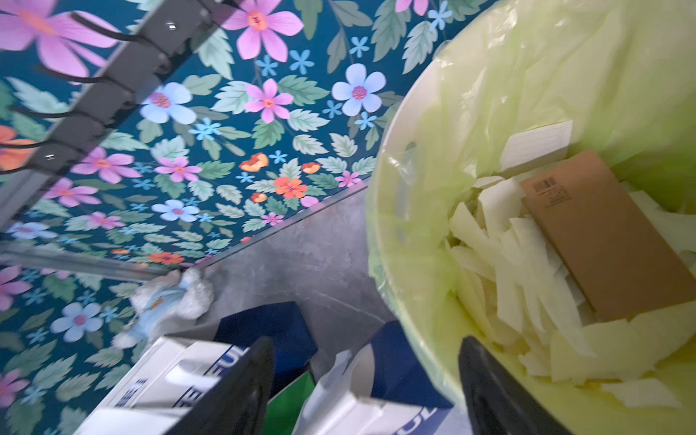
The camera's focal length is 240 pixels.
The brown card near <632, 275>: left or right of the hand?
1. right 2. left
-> 1
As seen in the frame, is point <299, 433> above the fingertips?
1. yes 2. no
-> 2
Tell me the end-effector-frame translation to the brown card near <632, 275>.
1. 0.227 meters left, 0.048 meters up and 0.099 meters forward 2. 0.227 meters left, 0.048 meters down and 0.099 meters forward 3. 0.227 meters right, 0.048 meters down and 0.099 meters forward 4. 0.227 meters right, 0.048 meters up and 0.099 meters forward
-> 3
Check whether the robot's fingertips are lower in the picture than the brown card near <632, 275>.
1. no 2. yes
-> 2
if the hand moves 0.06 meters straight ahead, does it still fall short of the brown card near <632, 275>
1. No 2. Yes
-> 2
